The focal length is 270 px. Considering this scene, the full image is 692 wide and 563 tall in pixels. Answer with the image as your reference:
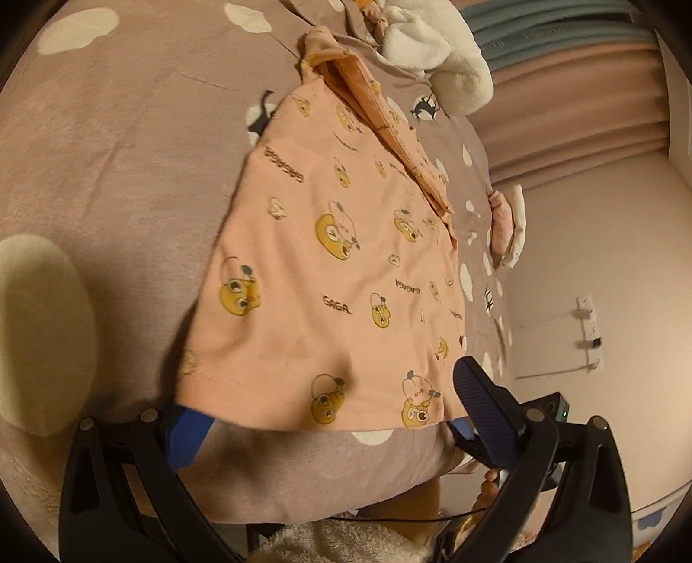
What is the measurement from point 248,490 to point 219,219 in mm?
123

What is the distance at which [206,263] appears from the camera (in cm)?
9.9

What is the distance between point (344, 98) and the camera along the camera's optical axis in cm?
24.2

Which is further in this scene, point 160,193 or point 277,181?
point 277,181

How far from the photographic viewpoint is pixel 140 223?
0.078 metres

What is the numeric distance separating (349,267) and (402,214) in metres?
0.119

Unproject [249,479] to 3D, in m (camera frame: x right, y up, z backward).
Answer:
(-0.043, -0.085, -0.087)

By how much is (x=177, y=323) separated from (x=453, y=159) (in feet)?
2.342

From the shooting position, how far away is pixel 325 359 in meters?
0.132

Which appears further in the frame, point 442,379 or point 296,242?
point 442,379

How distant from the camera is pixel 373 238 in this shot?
207 mm

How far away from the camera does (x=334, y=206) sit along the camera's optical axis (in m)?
0.174

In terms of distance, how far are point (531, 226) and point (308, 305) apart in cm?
173.9

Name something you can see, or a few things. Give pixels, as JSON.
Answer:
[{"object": "bed", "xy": [108, 143]}]

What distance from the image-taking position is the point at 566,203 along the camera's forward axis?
1.233 metres

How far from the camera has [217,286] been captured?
0.099 m

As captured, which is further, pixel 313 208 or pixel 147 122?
pixel 313 208

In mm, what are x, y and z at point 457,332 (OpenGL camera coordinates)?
(145, -64, -323)
